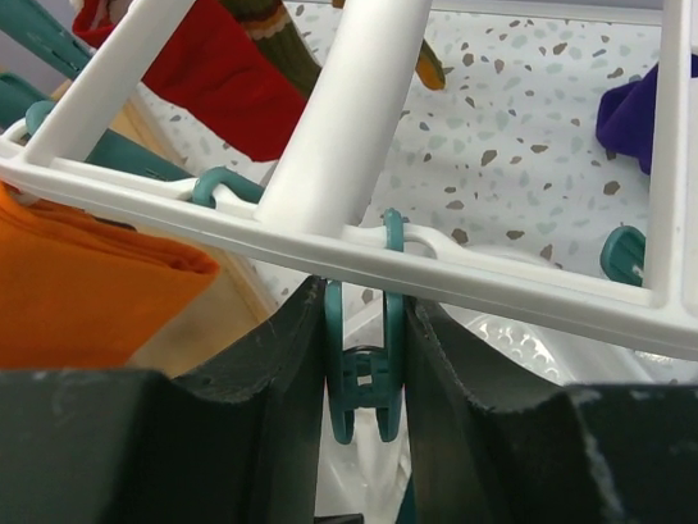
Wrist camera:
Give the distance from the end effector fingertips to the teal clip at x=364, y=377.
(A) 22 millimeters
(B) 34 millimeters
(C) 76 millimeters
(D) 51 millimeters
Answer:
(B)
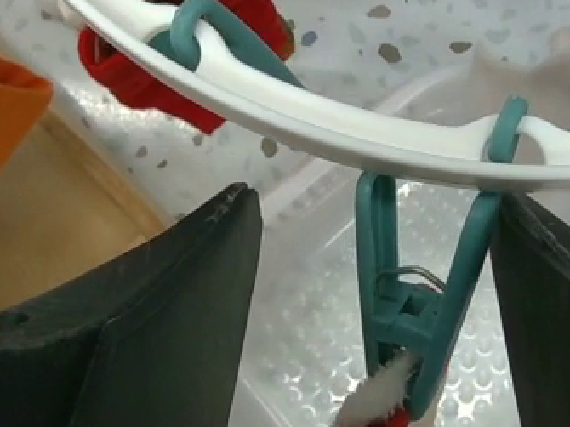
Give the distance from the end effector fingertips to the teal clip at x=414, y=295.
(A) 31 millimeters
(B) 4 millimeters
(C) 16 millimeters
(D) 8 millimeters
Answer:
(A)
